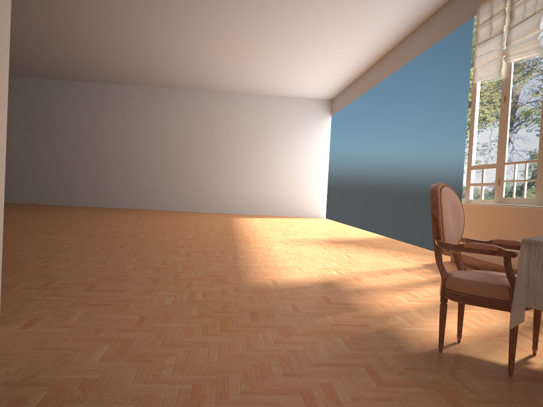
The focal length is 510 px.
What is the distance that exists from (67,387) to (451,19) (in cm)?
783

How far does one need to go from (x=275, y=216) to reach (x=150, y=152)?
4575mm

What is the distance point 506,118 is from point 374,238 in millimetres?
4459

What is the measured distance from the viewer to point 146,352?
2.51 metres

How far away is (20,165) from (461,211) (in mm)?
16200

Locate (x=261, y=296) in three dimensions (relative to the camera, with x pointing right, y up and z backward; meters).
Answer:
(-0.08, -0.73, -3.98)

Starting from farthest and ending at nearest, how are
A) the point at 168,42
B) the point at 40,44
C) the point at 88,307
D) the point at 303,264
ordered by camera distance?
the point at 40,44, the point at 168,42, the point at 303,264, the point at 88,307

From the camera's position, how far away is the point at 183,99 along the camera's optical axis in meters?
16.7

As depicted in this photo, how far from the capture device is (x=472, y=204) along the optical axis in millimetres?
6406

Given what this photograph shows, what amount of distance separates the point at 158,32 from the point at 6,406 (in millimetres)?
9922

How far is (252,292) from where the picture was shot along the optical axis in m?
4.12

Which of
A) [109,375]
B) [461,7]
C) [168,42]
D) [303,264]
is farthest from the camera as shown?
[168,42]

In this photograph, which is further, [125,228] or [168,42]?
[168,42]

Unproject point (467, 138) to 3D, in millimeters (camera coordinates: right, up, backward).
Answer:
(4923, 1628, -12744)

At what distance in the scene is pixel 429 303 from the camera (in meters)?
4.03

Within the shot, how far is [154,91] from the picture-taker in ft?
54.4

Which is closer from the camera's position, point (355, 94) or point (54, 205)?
point (355, 94)

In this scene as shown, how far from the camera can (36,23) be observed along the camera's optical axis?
34.4ft

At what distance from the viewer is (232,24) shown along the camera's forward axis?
32.3 ft

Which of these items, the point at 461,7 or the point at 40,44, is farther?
the point at 40,44

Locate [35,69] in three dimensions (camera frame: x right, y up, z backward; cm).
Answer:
(-688, 391, -1495)

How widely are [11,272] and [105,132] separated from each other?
503 inches

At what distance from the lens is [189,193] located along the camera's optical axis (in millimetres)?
16764
